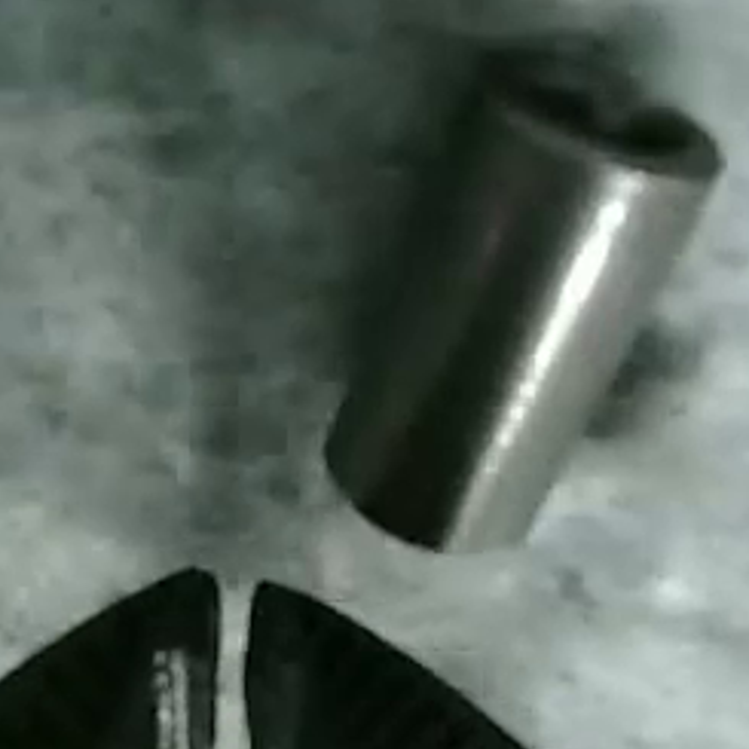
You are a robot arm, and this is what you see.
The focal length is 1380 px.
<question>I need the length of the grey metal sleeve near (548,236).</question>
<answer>3.8 centimetres.</answer>
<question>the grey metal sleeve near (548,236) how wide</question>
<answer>1.8 centimetres.</answer>
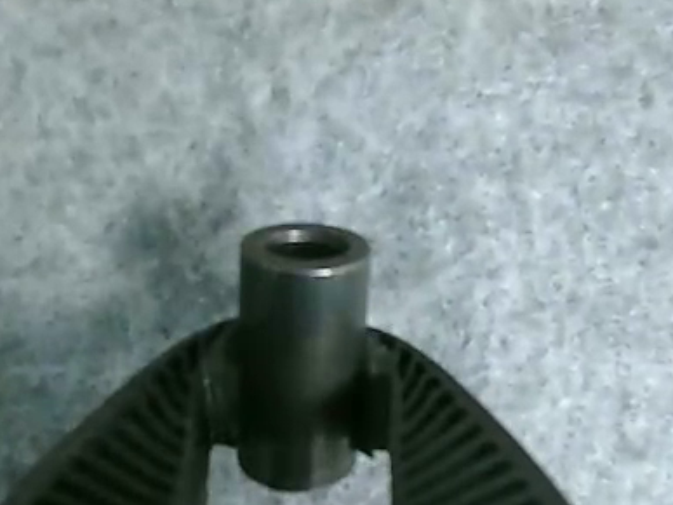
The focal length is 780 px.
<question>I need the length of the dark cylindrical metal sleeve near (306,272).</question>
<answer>3.8 centimetres.</answer>
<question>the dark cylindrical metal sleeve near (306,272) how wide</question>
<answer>1.9 centimetres.</answer>
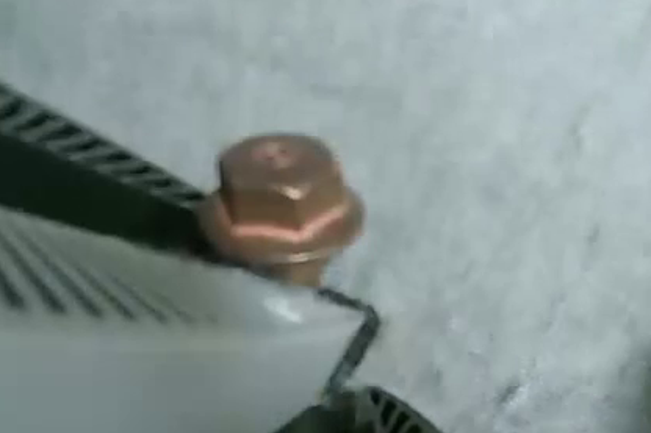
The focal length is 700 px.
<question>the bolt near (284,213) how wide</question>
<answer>2.0 centimetres.</answer>
